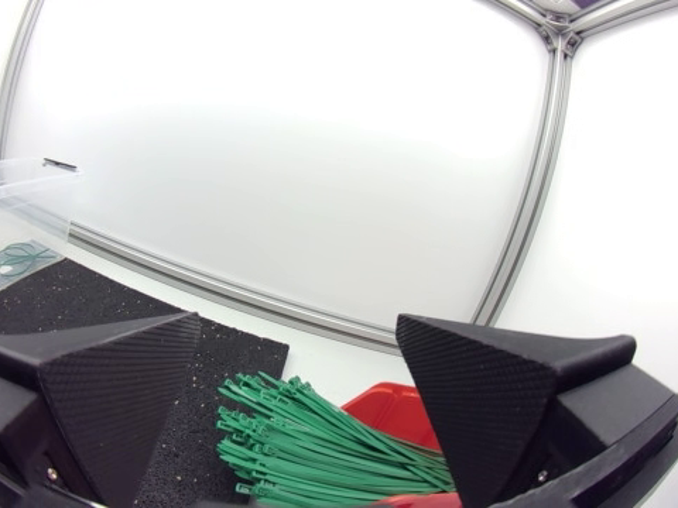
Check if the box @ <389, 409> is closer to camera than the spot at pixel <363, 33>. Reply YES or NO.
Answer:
YES
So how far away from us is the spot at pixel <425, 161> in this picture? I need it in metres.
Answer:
0.558 m
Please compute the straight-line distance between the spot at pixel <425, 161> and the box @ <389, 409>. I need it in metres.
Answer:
0.426 m
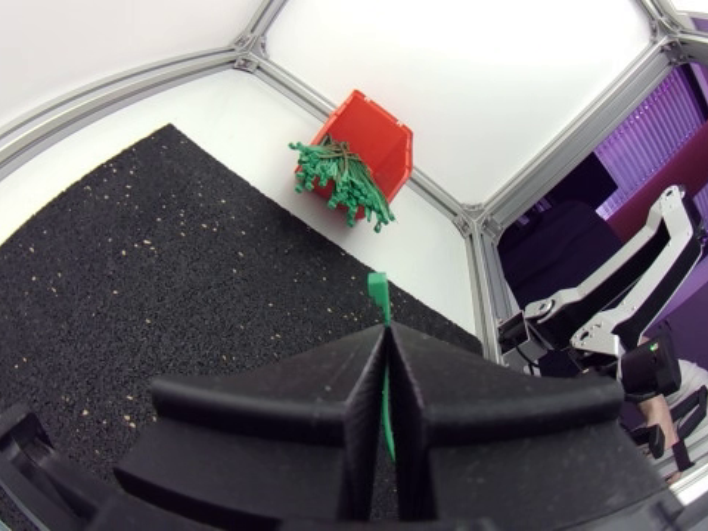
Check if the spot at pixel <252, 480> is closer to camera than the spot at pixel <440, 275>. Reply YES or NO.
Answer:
YES
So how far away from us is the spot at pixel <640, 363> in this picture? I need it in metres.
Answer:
0.232 m
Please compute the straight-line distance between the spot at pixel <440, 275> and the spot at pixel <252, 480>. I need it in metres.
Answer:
0.591 m
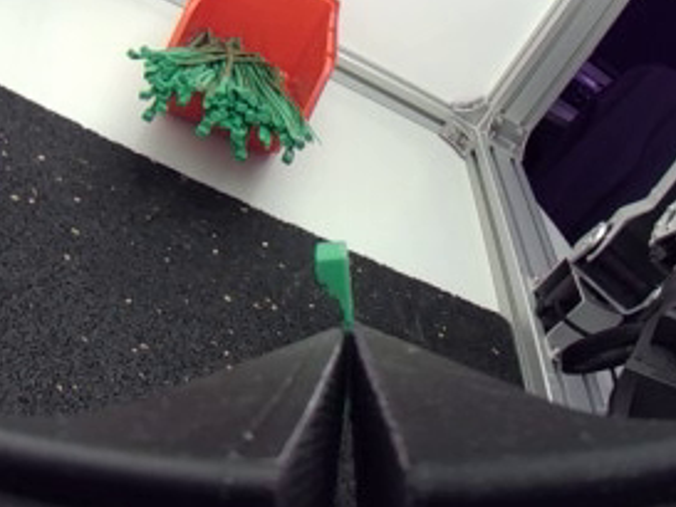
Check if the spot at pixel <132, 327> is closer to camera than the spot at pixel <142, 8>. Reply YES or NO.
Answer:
YES
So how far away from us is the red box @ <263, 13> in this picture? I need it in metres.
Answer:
0.614 m
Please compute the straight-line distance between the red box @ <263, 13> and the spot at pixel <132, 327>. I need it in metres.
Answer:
0.436 m
